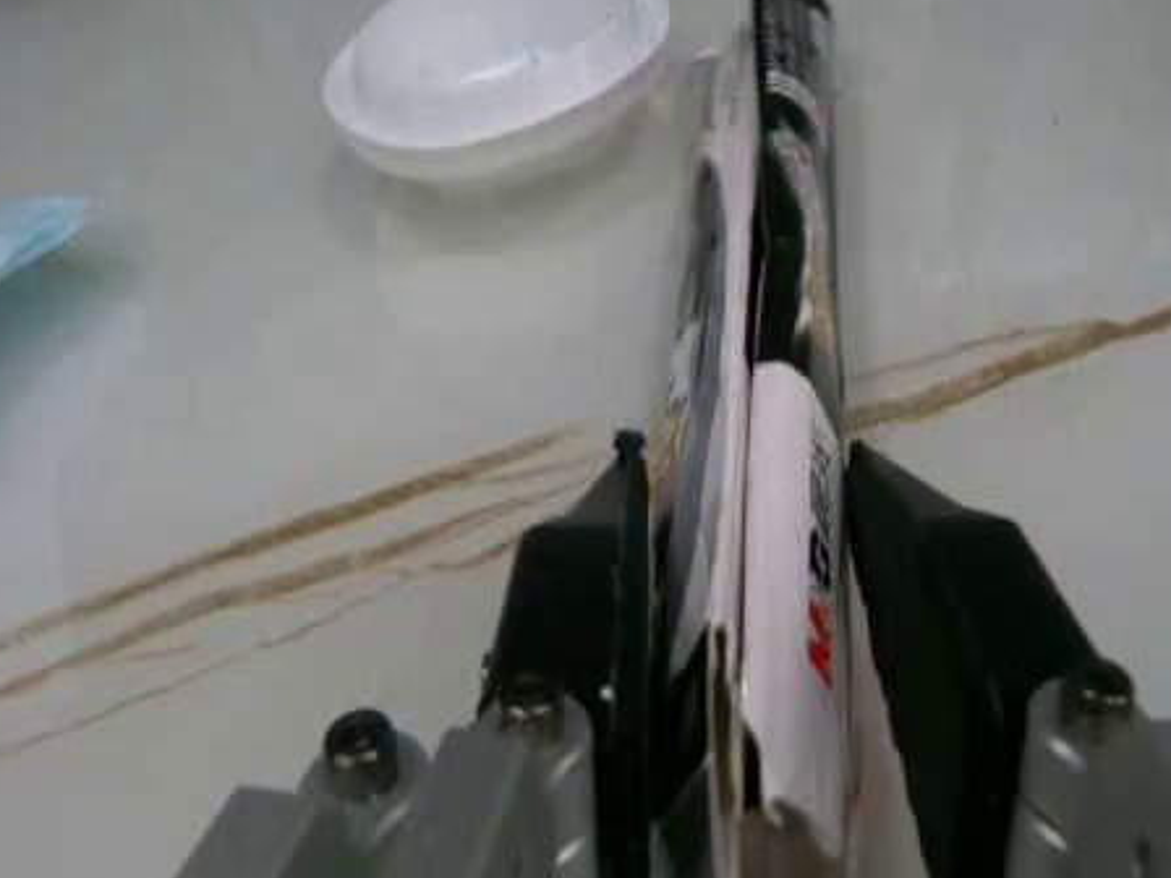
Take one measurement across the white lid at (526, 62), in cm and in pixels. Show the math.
Physical span ≈ 8.7 cm
Opposite edges: (334, 120), (669, 19)
Span in the image = √((669 − 334)² + (120 − 19)²) = 350 px
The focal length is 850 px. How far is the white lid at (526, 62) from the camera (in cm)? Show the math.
Depth = focal length × physical span ÷ span in the image = 850 × 8.7 ÷ 350 = 21.1 cm
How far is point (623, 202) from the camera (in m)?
0.194
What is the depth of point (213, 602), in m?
0.142
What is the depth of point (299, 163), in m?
0.227
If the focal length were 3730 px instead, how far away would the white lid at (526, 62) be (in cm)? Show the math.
Depth = focal length × physical span ÷ span in the image = 3730 × 8.7 ÷ 350 = 92.7 cm
